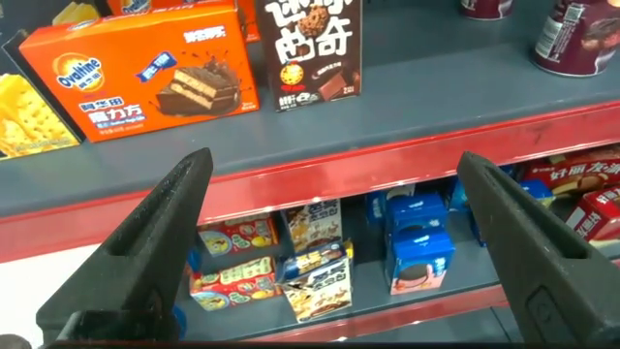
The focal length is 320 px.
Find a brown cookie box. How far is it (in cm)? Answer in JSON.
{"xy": [311, 34], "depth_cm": 27.4}
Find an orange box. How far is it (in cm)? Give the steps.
Location: (145, 72)
Edge pixels: (49, 88), (247, 52)
Span in pixels = sqrt((247 - 49)^2 + (88 - 52)^2) = 201 px
Physical span ≈ 16.8 cm
Depth = focal length * physical span / span in pixels = 320 * 16.8 / 201 = 26.7 cm
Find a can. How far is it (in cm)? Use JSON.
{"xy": [579, 37], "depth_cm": 29.8}
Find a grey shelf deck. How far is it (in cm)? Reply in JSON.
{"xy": [452, 79], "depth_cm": 33.8}
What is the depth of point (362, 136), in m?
0.28
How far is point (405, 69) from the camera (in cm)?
36.0
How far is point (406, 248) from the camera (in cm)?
51.4
